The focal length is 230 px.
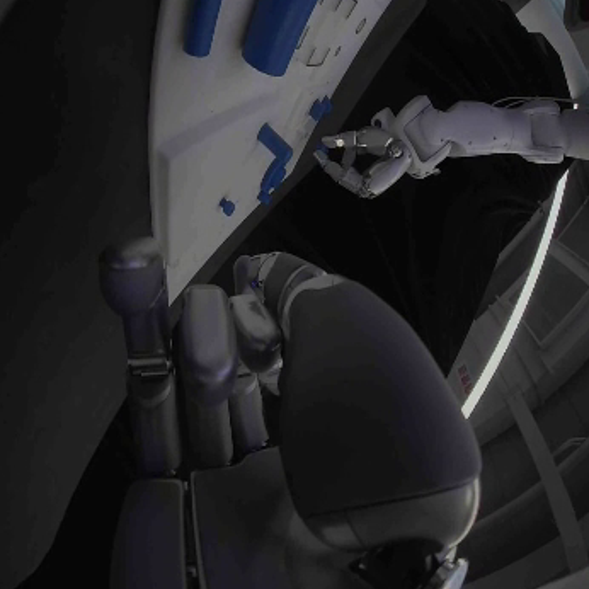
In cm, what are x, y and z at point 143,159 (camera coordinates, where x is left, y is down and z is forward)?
(9.0, -6.5, 11.2)

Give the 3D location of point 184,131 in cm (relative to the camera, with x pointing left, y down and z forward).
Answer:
(7.1, -8.4, 12.5)

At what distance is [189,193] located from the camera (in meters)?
0.154

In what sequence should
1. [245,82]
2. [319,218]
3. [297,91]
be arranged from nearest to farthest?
[245,82] < [297,91] < [319,218]

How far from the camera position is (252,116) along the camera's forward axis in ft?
0.559

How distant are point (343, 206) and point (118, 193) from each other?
34.47 inches

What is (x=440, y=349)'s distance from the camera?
3.974 ft

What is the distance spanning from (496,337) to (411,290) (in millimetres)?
2232

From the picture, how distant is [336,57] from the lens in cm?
24.1

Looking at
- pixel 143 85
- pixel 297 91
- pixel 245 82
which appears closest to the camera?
pixel 143 85

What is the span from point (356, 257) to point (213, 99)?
88.6 cm

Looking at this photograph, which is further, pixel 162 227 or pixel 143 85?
pixel 162 227

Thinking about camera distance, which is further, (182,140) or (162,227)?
(162,227)

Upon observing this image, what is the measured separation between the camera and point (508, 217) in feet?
3.287

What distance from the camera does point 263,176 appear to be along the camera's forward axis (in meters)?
0.327

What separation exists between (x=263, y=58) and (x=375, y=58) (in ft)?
1.769

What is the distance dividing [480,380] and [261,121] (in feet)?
6.851

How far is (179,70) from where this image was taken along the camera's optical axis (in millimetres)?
89

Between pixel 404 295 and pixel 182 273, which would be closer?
pixel 182 273

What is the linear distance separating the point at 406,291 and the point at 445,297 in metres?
0.287

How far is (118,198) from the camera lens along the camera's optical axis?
109mm

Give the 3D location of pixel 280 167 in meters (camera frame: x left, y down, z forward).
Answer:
(0.024, -0.159, 0.339)

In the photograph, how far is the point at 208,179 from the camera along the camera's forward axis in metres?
0.169
